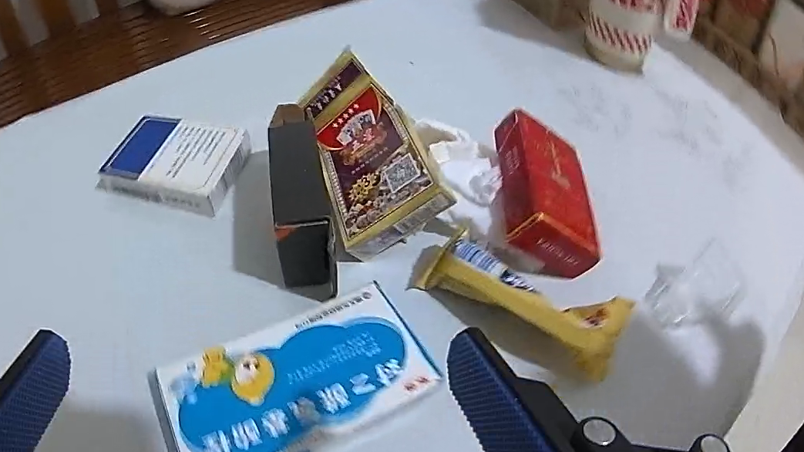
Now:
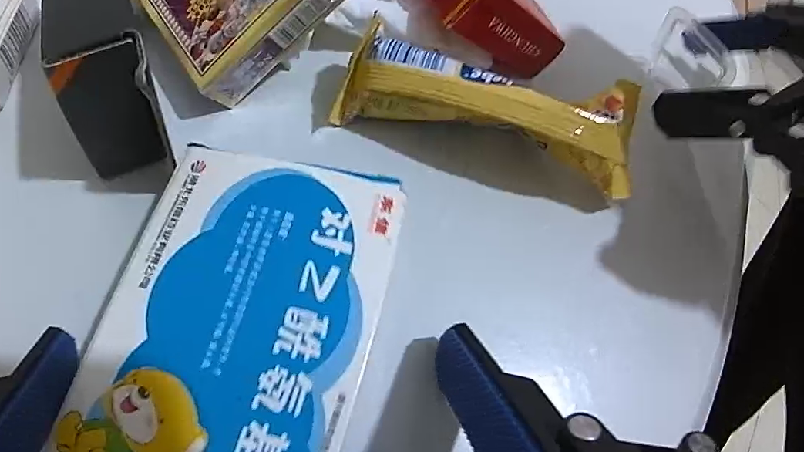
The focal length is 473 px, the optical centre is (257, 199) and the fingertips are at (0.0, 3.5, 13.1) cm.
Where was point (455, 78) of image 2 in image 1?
[496, 279]
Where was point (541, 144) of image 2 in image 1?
[542, 332]
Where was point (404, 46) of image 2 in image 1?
[473, 250]
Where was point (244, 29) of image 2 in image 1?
[379, 219]
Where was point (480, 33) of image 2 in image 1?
[531, 247]
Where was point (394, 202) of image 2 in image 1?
[425, 380]
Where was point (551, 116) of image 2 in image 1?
[546, 317]
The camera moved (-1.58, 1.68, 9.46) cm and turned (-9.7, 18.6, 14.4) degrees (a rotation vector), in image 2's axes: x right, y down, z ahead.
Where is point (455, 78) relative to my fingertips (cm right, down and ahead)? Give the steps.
Same point in image 1: (496, 279)
Lens distortion: too large to triangulate
Depth by eye: about 12.7 cm
Right of the camera: about 5.8 cm
Down from the camera: about -3.6 cm
From the fingertips = (right, down, depth) - fingertips = (5.8, -3.6, 12.7) - (0.0, 3.5, 13.1) = (5.8, -7.1, -0.4) cm
If I closed now, would that point be between the fingertips? no
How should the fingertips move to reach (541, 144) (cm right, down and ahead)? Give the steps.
Same point in image 1: (542, 332)
Lens distortion: too large to triangulate
Depth by eye: about 13.7 cm
Right of the camera: about 9.5 cm
Down from the camera: about -1.8 cm
From the fingertips = (right, down, depth) - fingertips = (9.5, -1.8, 13.7) - (0.0, 3.5, 13.1) = (9.5, -5.3, 0.6) cm
If I closed now, would that point be between the fingertips? no
